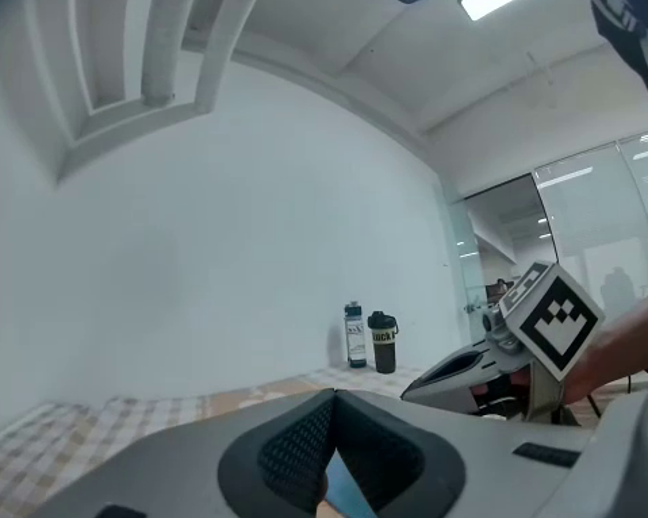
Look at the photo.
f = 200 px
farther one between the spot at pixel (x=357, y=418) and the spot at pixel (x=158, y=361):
The spot at pixel (x=158, y=361)
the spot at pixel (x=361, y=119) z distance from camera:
1452 millimeters
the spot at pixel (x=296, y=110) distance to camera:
1078 millimeters
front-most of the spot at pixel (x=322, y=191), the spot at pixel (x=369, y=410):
The spot at pixel (x=369, y=410)
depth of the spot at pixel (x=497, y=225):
3519 millimeters
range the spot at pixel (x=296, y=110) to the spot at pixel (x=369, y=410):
1389 millimeters
